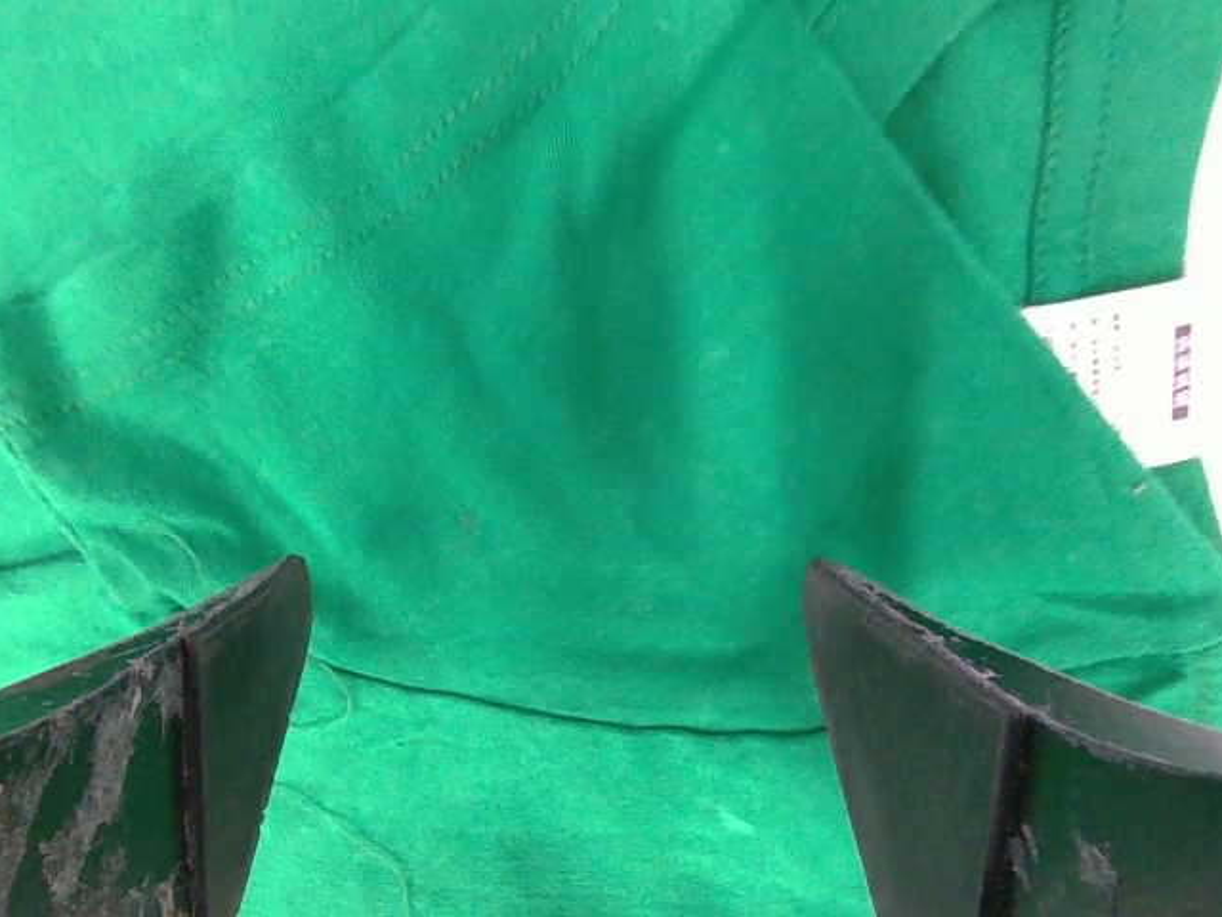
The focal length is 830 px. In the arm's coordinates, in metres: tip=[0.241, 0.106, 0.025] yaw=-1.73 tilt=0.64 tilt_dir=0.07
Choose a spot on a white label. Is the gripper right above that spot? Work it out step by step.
White label: at (1133, 365)
Going straight down, the gripper lands at: (570, 547)
Error right in the picture ≈ 0.097 m
Error up in the picture ≈ 0.039 m
Picture right, in the arm's axes = (cos(yaw), sin(yaw)) = (cos(-1.73), sin(-1.73)) = (-0.159, -0.987)
Picture up, in the arm's axes = (-sin(yaw), cos(yaw)) = (0.987, -0.159)
Move = error right × picture right + error up × picture up = 0.097 × (-0.159, -0.987) + 0.039 × (0.987, -0.159) = (0.023, -0.102) m
New position = tip + move = (0.241, 0.106) + (0.023, -0.102) = (0.264, 0.004) m
Length of the move = √(0.023² + (-0.102)²) = 0.105 m
Lined up (within 0.02 m)? 0.105 ≥ 0.02, so no
